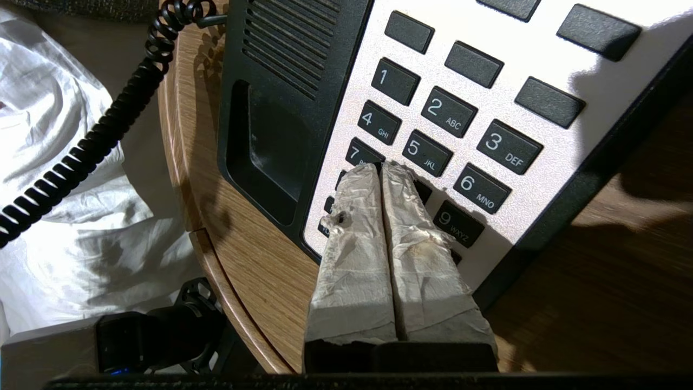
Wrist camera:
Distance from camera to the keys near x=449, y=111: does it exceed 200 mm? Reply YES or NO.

NO

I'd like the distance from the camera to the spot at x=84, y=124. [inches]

Approximately 18.0 in.

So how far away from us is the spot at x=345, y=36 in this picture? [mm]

115 mm from the camera.

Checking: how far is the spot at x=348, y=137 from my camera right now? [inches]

5.1 in, roughly.

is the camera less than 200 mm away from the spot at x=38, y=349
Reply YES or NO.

NO

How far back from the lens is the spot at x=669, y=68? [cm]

Around 7.3 cm.

